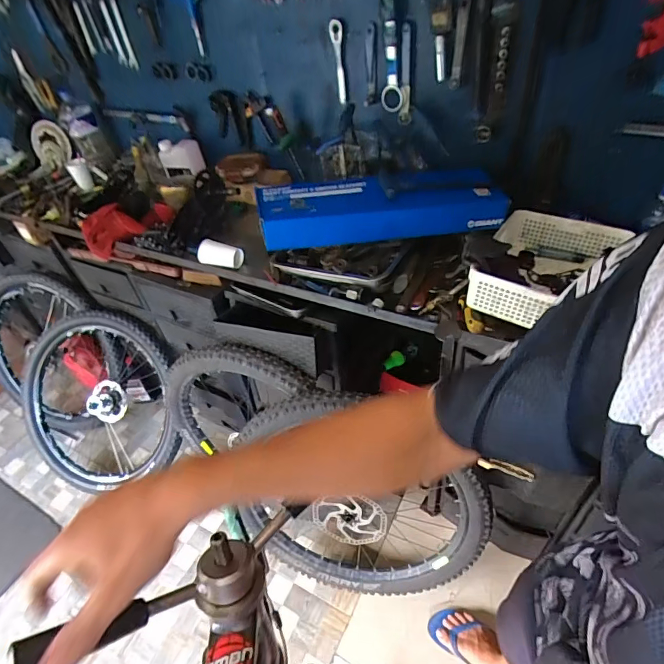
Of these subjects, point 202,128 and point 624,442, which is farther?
point 202,128

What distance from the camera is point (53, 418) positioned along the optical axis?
178.6 cm

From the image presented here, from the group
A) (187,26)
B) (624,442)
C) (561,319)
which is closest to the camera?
(624,442)

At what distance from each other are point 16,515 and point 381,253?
64.43 inches

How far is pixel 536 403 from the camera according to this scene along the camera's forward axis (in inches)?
10.81

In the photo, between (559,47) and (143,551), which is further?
(559,47)

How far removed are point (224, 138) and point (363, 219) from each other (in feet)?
2.22

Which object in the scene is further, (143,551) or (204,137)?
(204,137)

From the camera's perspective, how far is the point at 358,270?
2.801ft

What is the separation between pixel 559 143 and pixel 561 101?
0.10m

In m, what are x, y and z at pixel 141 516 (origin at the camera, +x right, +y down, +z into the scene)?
(-0.139, 0.135, 0.305)

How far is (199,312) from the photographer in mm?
1249

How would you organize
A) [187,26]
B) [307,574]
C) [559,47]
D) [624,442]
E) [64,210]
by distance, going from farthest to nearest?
[64,210]
[307,574]
[187,26]
[559,47]
[624,442]

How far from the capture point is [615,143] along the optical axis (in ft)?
2.67

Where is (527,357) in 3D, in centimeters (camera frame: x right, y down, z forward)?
(13.4, 1.7, 28.7)

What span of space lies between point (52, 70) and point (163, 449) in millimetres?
1337

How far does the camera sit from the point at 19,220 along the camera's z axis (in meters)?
1.43

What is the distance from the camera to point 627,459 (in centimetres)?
23.6

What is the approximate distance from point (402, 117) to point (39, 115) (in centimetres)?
143.8

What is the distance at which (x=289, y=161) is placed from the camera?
126.7cm

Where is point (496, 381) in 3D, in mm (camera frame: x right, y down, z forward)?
(117, 36, 299)

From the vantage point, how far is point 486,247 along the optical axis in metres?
0.81

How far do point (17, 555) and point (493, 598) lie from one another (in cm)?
154.6
